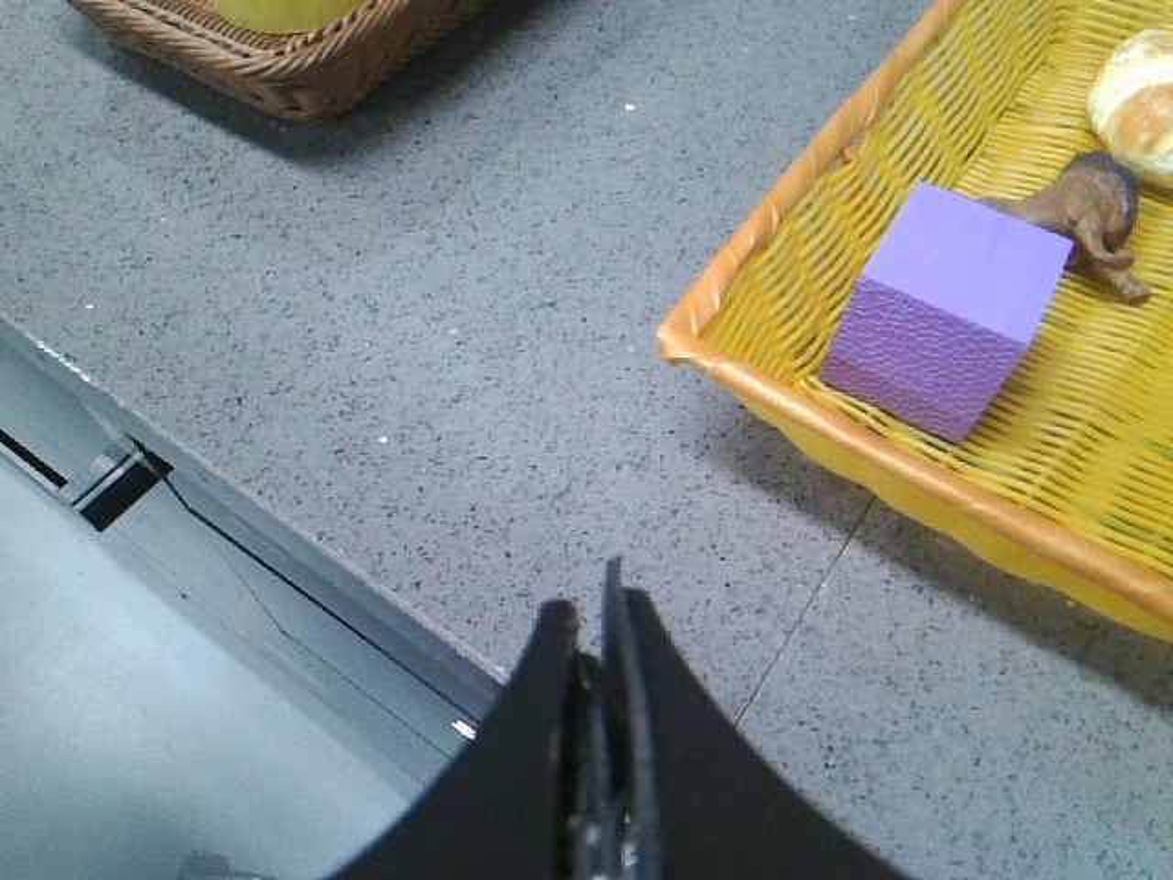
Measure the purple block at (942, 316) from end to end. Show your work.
Actual span: about 8.1 cm
Endpoints: (898, 414), (991, 209)
Apparent span = sqrt((991 - 898)^2 + (414 - 209)^2) = 225 px
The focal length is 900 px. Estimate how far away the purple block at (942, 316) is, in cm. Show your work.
Depth = focal length * actual span / apparent span = 900 * 8.1 / 225 = 32.4 cm
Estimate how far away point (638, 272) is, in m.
0.42
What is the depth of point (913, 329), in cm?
31.7
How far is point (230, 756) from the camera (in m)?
1.11
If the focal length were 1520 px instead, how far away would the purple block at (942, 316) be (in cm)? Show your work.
Depth = focal length * actual span / apparent span = 1520 * 8.1 / 225 = 54.7 cm
